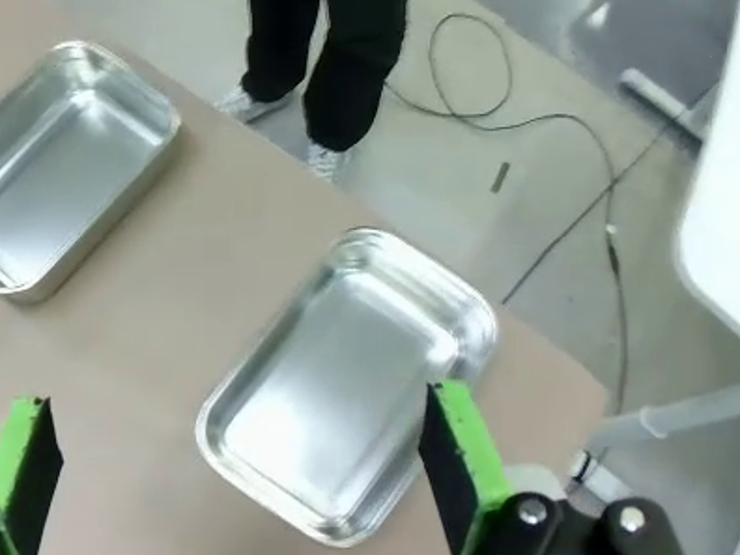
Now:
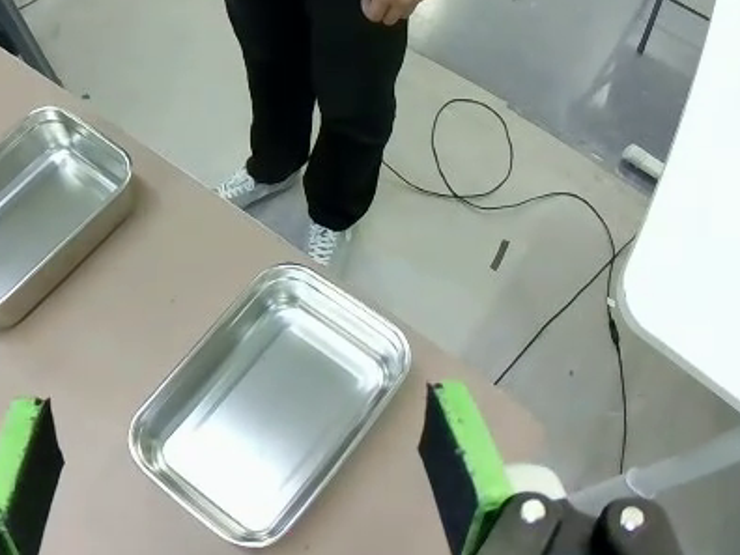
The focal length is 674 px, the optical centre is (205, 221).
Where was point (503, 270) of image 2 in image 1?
[504, 193]
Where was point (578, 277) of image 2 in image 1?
[578, 202]
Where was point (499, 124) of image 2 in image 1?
[498, 42]
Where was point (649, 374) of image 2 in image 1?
[648, 303]
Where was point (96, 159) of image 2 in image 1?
[126, 101]
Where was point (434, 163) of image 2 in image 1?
[432, 80]
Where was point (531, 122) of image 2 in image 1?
[529, 41]
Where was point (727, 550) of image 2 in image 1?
[720, 482]
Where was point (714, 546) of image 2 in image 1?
[708, 477]
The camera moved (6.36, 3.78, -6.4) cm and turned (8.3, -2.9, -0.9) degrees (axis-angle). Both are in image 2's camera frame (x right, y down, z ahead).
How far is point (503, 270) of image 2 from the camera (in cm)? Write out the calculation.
In image 1: (504, 193)
Lens distortion: too large to triangulate
Depth ≈ 148.7 cm
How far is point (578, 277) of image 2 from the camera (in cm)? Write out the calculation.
In image 1: (578, 202)
Lens distortion: too large to triangulate
Depth ≈ 145.7 cm
